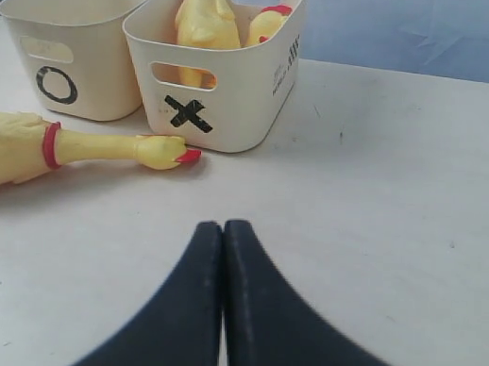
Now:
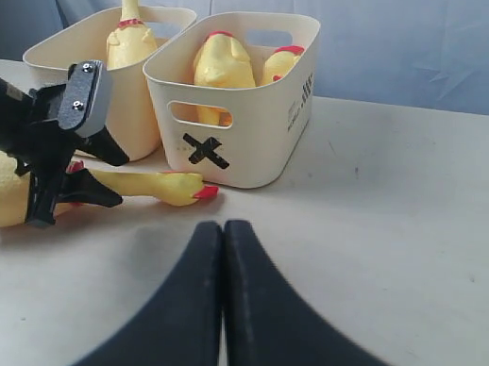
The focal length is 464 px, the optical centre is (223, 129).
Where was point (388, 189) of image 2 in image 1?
[372, 154]
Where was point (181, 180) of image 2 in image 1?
[163, 144]
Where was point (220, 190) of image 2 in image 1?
[202, 153]
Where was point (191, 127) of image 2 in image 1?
[173, 89]
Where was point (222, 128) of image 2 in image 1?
[205, 91]
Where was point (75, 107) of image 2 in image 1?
moved
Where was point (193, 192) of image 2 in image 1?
[175, 156]
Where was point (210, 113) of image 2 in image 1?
[193, 75]
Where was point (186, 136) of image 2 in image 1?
[168, 98]
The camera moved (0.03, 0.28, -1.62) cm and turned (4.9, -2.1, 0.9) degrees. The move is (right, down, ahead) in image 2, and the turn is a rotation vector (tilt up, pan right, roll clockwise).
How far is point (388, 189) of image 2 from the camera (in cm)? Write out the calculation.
In image 1: (372, 154)
Lens distortion: small
With the camera's turn undone = (372, 154) rotated by (-4.9, 2.1, -0.9) degrees = (393, 192)
Parallax in x = 393 - 388 = 5 px, too small to triangulate
Depth by eye ~ 54.9 cm
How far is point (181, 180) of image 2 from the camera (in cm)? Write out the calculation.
In image 1: (163, 144)
Lens distortion: small
With the camera's turn undone = (163, 144) rotated by (-4.9, 2.1, -0.9) degrees = (180, 185)
Parallax in y = 185 - 180 = 5 px, too small to triangulate
Depth by eye ~ 53.4 cm
